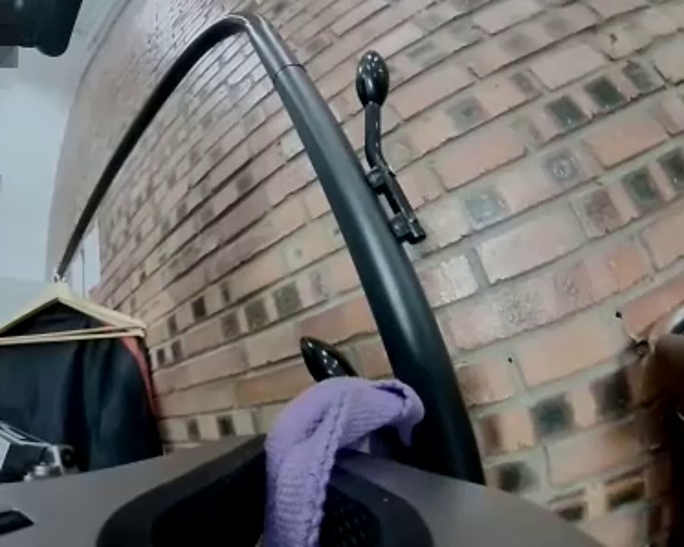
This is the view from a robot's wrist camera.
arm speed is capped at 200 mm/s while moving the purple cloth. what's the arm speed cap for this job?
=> 200 mm/s
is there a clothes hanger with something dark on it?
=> yes, on the left
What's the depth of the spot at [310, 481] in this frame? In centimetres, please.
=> 7.6 cm
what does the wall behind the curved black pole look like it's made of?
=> bricks
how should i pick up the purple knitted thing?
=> pinch a fold of the fabric gently and lift slowly so it doesn't snag or stretch.
